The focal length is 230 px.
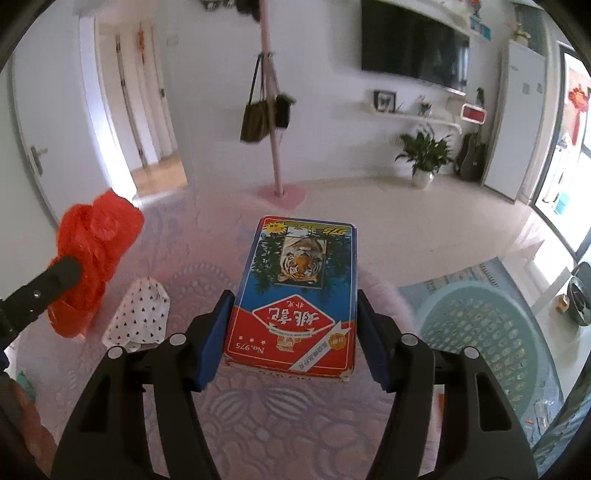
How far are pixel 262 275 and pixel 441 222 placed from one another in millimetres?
1651

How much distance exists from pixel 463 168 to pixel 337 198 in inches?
57.12

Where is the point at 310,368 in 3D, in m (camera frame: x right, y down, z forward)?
(0.006, 0.053, 0.082)

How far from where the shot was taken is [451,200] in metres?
1.573

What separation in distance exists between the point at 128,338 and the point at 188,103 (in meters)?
1.576

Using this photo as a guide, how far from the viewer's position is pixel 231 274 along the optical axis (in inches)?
8.50

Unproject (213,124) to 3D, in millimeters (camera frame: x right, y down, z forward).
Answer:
(-564, -791, 1359)

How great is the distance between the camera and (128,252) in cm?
24.7

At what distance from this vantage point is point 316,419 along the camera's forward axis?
120 millimetres

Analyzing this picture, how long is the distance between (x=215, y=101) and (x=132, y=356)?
5.248 ft

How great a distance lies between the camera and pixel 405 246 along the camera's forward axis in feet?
4.042

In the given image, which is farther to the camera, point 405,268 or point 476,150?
point 476,150

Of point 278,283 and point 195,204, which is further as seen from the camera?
point 195,204

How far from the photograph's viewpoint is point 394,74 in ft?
3.933

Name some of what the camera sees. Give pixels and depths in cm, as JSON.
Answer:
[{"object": "card box", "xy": [296, 295], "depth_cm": 10.4}]

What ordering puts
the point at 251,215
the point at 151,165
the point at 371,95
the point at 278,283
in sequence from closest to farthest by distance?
the point at 278,283 < the point at 251,215 < the point at 371,95 < the point at 151,165

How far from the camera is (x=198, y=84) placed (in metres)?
1.142

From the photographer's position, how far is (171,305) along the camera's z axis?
19.2 cm
